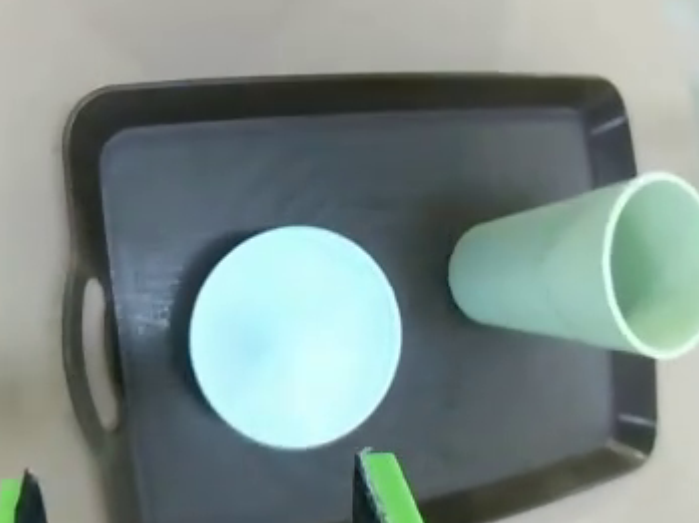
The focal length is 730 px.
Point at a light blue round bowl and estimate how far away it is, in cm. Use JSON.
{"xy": [295, 335], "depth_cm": 37.5}
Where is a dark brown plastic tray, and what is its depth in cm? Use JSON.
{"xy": [155, 175], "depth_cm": 41.0}
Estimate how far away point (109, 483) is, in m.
0.376
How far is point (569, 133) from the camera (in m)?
0.491
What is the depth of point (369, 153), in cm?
44.5
